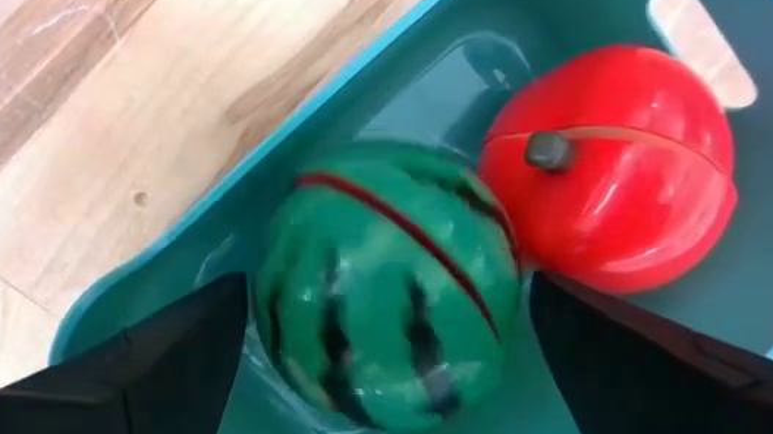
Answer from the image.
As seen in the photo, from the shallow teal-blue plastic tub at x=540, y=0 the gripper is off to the left.
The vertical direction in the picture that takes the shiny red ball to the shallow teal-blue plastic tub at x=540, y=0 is up.
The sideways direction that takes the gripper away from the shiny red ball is left.
